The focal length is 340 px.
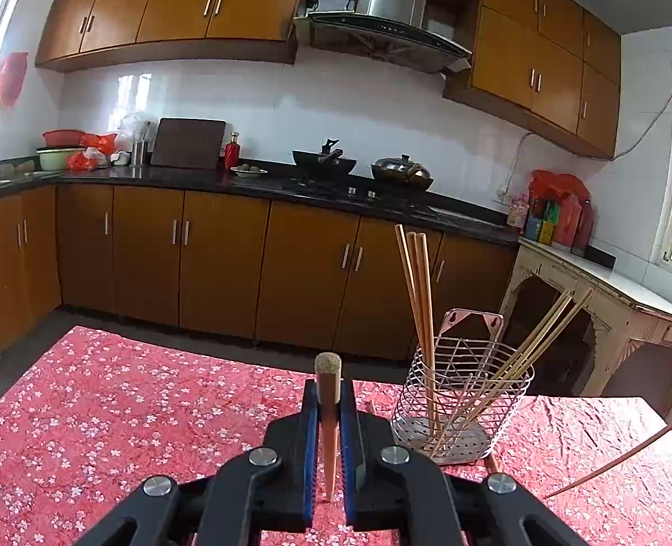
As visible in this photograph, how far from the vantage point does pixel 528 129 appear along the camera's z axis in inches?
71.49

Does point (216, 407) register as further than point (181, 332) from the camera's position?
No

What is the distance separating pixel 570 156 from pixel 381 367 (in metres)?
1.959

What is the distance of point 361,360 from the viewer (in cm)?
165.7

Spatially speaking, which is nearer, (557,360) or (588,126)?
(557,360)

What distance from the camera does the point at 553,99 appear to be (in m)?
1.440

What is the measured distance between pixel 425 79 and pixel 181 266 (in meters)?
1.670

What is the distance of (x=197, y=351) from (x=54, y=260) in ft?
3.072

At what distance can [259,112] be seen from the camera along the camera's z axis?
5.763ft

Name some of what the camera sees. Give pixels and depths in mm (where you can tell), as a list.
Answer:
- chopstick (329, 419): 107 mm
- wire holder (458, 404)

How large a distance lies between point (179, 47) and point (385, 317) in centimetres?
175.9

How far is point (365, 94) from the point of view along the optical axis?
5.774ft

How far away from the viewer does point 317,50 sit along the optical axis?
5.451 ft

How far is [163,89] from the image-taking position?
65.23 inches

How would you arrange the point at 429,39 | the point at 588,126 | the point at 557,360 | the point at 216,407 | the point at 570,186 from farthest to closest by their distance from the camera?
1. the point at 570,186
2. the point at 588,126
3. the point at 429,39
4. the point at 557,360
5. the point at 216,407

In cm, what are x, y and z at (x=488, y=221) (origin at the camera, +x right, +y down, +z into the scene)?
(96.1, -34.1, 200.6)

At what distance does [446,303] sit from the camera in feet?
5.141

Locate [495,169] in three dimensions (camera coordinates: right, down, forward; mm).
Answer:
(997, -665, 1923)
